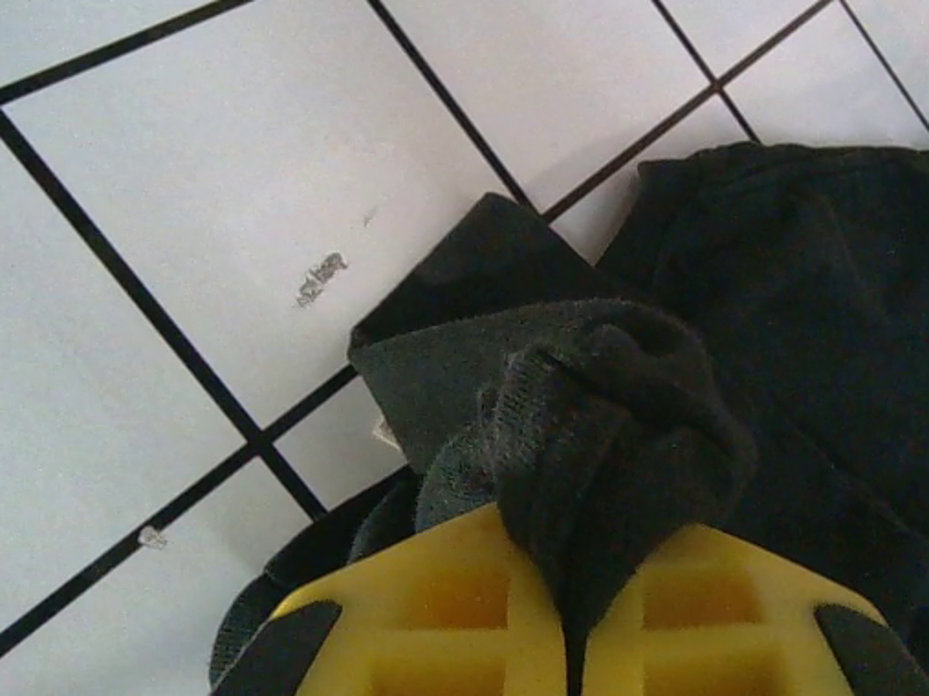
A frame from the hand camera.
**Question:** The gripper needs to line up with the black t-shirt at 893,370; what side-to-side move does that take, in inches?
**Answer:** right by 4.7

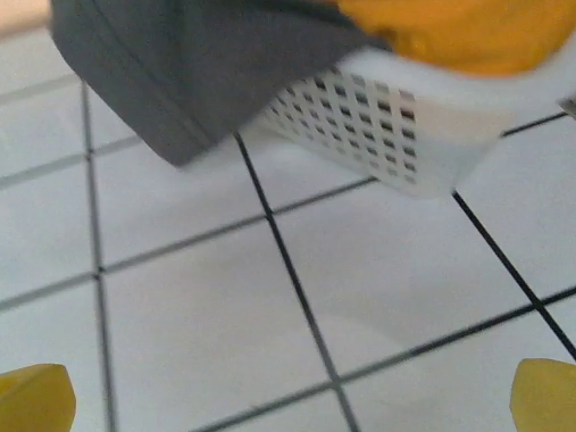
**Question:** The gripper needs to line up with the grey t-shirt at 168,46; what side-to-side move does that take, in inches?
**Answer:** left by 1.8

